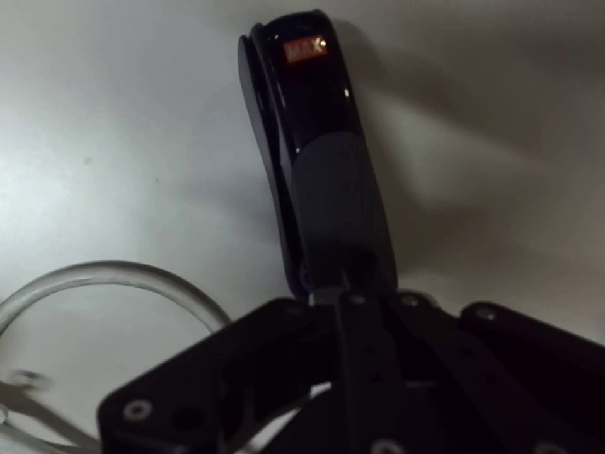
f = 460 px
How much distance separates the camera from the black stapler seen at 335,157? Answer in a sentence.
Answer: The z-distance from the camera to the black stapler seen at 335,157 is 168 millimeters.
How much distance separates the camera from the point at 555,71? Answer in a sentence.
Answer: The z-distance from the camera to the point at 555,71 is 245 millimeters.
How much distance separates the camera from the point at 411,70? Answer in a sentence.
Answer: The z-distance from the camera to the point at 411,70 is 227 millimeters.
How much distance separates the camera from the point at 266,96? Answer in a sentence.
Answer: The z-distance from the camera to the point at 266,96 is 178 millimeters.
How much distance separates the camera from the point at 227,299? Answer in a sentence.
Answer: The z-distance from the camera to the point at 227,299 is 232 millimeters.
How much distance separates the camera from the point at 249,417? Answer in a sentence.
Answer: The z-distance from the camera to the point at 249,417 is 107 millimeters.
